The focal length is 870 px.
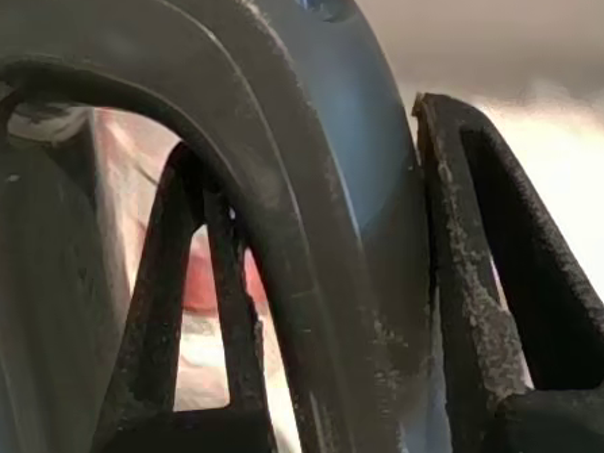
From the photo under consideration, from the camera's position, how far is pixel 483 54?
0.48 meters

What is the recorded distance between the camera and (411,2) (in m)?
0.46

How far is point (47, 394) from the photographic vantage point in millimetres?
144

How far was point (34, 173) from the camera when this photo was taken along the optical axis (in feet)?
0.45

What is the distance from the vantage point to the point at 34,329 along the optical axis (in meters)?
0.14

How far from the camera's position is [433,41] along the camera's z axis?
47.5cm

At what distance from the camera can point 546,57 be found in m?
0.48

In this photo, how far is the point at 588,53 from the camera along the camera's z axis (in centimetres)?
48.0

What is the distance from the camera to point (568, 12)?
46.0 cm
